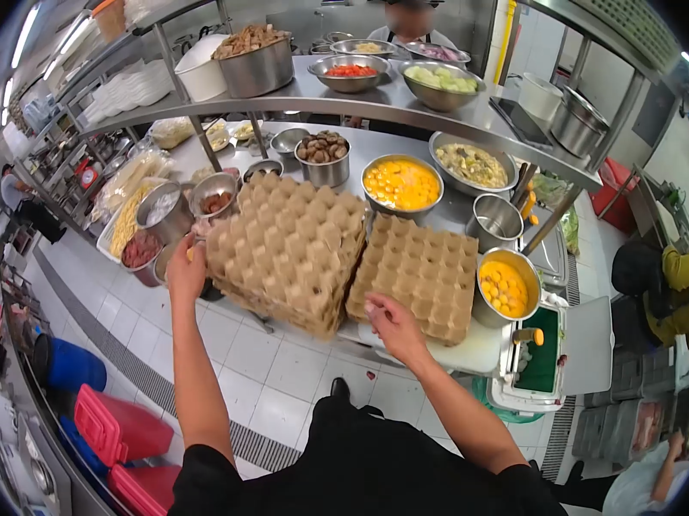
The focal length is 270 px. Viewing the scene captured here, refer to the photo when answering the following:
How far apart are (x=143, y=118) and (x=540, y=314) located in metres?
2.16

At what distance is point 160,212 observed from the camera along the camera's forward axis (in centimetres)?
66.9

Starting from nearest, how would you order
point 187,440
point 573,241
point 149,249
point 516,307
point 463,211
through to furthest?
point 187,440, point 516,307, point 149,249, point 463,211, point 573,241

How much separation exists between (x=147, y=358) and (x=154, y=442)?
778 millimetres

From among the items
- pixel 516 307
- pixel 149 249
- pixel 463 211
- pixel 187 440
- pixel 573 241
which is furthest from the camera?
pixel 573 241

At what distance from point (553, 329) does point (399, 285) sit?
824 millimetres

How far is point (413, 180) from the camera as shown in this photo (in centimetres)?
76.4

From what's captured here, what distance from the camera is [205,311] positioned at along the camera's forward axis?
5.238 ft

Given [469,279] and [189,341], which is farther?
[469,279]

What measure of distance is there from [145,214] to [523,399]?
140.4cm

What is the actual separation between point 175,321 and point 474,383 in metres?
0.96

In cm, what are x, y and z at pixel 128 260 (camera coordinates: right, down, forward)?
(-71.0, 0.0, 66.2)

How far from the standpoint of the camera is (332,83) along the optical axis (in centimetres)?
42.6

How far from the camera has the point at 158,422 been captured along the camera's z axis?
0.97 metres

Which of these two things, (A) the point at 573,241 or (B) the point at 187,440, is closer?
(B) the point at 187,440

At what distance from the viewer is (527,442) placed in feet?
3.55

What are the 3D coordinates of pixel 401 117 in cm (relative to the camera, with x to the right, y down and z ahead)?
(17.1, -42.2, 70.0)

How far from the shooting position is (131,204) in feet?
2.62

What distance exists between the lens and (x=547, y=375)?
0.75 metres

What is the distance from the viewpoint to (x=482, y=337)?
62.7 cm

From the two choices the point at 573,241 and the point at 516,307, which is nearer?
the point at 516,307

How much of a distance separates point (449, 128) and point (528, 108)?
379mm

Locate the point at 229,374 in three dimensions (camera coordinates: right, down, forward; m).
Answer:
(-0.708, 0.711, 1.407)
